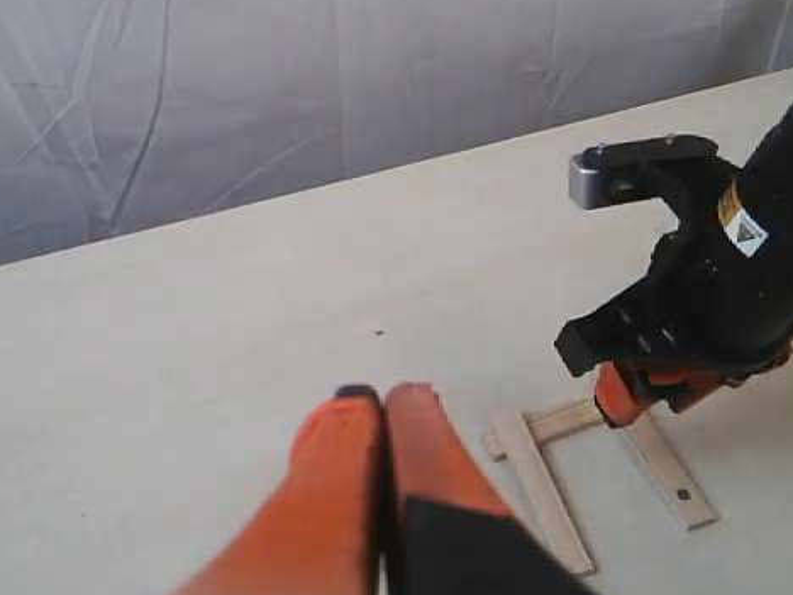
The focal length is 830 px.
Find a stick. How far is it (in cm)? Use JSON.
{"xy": [554, 521], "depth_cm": 46.6}
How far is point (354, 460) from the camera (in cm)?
9.3
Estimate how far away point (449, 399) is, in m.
0.551
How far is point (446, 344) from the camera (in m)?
0.591
